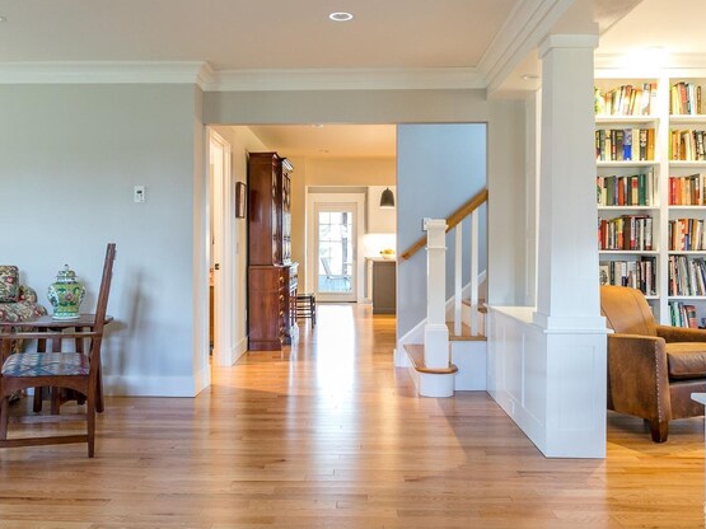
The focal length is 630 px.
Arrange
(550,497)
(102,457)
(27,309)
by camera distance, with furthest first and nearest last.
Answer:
(27,309), (102,457), (550,497)

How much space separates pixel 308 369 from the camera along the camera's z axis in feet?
18.8

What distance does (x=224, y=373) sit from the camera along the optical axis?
5577 millimetres

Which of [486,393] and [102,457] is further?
[486,393]

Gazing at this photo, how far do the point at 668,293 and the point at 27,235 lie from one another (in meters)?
4.82

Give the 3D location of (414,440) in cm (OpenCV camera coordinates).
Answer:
(35, 101, 360)

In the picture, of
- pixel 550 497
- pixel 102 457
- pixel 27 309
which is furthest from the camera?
pixel 27 309

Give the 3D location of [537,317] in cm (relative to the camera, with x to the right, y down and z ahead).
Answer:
(103, 30, 353)

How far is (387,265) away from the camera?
10729mm

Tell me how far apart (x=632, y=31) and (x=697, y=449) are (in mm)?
2562

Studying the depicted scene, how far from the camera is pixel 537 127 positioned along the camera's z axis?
15.2 ft

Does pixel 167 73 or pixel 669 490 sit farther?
pixel 167 73

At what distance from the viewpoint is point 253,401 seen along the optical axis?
4533 millimetres

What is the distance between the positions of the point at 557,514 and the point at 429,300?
2239 millimetres

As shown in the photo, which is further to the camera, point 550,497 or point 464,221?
point 464,221

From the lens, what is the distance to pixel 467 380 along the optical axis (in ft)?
16.1

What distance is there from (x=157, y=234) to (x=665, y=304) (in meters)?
3.81

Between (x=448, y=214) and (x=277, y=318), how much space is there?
7.11ft

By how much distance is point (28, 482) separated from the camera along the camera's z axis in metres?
2.94

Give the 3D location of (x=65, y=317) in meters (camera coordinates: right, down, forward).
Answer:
(-1.80, 0.33, 3.90)

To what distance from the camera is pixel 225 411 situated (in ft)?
14.0

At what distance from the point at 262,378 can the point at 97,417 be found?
1.55 metres

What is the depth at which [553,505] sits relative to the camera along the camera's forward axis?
269 centimetres
